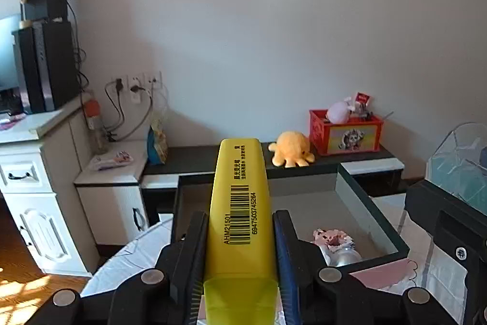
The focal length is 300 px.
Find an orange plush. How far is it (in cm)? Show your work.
Position in the image: (292, 149)
Edge pixels: (271, 156), (310, 144)
Apparent size = sqrt((310 - 271)^2 + (156 - 144)^2) = 41 px
Physical size ≈ 17.5 cm
Depth = focal length * physical size / apparent size = 300 * 17.5 / 41 = 128.0 cm
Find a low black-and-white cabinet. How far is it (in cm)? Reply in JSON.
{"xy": [369, 163], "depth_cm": 125.4}
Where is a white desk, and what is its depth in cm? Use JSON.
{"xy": [3, 139], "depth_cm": 84.5}
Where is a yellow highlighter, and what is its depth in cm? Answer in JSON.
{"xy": [239, 226], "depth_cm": 10.7}
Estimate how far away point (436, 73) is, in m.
1.467
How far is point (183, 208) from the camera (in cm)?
44.8
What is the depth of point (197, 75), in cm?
137.1
